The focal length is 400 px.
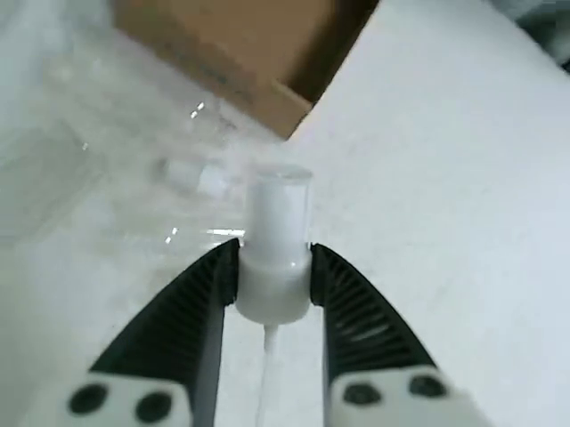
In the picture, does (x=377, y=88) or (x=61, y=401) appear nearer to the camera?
(x=61, y=401)

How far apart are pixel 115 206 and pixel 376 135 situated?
8.38 inches

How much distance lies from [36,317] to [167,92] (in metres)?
0.175

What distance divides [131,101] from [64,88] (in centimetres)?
4.4

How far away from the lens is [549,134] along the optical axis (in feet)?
1.314

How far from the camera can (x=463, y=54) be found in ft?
1.289

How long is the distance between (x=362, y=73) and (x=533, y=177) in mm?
190

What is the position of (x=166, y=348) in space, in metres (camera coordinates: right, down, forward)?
(-0.029, 0.030, 0.091)

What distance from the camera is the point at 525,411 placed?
0.315 metres

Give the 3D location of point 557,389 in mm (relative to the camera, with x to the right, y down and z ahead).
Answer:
(218, 144, 329)

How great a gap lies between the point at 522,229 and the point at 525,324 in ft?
0.273

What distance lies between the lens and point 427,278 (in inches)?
12.69

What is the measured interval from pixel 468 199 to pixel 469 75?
128 millimetres

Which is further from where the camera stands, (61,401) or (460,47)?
(460,47)

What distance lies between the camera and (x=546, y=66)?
0.426 metres

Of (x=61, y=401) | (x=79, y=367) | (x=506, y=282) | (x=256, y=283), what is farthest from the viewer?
(x=506, y=282)

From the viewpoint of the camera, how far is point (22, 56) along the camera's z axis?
0.278 meters

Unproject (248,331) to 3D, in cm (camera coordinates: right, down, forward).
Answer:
(-3.1, 8.1, 27.7)

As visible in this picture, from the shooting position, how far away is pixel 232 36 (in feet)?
1.049

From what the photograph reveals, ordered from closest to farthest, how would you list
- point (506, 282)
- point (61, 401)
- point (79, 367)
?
point (61, 401)
point (79, 367)
point (506, 282)

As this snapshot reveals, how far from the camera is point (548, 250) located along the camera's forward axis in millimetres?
363

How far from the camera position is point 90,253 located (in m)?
0.262
